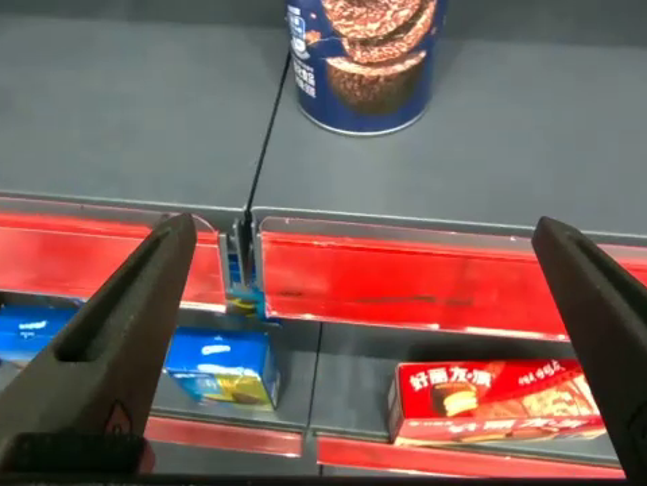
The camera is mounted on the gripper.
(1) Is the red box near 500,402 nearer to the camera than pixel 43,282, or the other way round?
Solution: pixel 43,282
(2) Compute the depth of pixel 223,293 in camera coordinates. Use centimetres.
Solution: 20.1 centimetres
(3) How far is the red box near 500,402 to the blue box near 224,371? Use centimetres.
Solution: 27.8 centimetres
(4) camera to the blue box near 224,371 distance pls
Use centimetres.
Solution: 44.7 centimetres
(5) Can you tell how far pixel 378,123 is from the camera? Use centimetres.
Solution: 20.1 centimetres
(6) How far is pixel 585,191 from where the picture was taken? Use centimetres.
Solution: 18.2 centimetres
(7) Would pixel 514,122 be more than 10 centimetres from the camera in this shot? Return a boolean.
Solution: true
